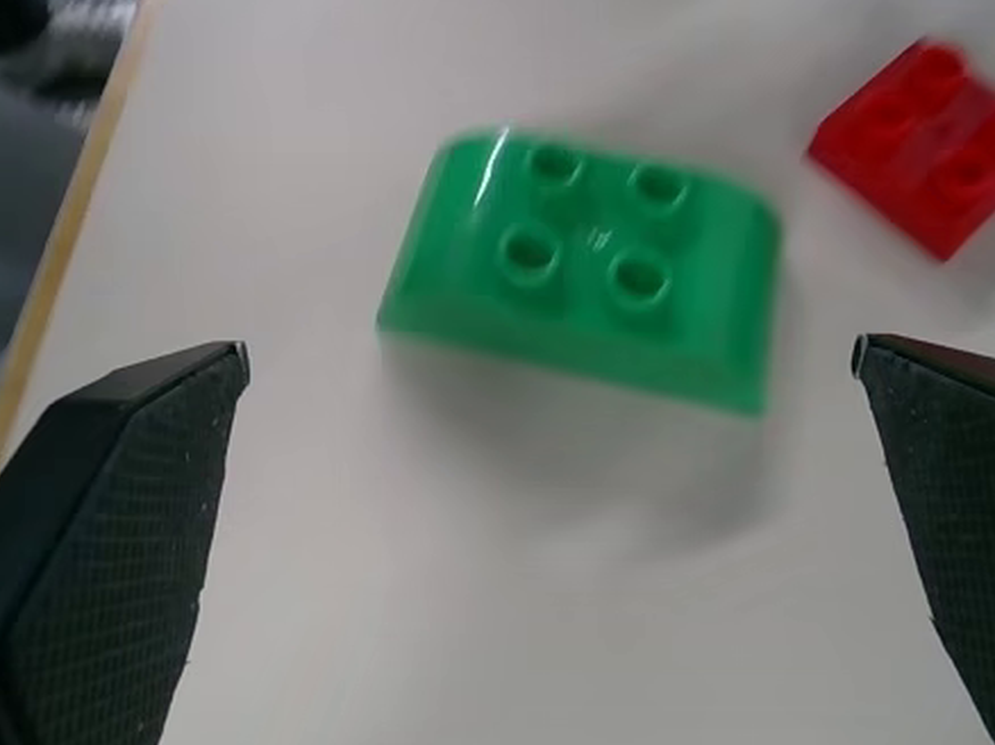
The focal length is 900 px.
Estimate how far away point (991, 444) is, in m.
0.08
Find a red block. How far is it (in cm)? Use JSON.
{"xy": [927, 141], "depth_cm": 16.5}
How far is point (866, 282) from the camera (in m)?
0.16
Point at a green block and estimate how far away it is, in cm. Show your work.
Position in the image: (621, 271)
Edge pixels: (412, 220), (770, 304)
Size in pixels = √((770 - 412)² + (304 - 220)²) = 368 px
Actual size ≈ 6.2 cm
Distance = focal length × actual size / size in pixels = 900 × 6.2 / 368 = 15.2 cm
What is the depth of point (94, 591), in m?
0.07
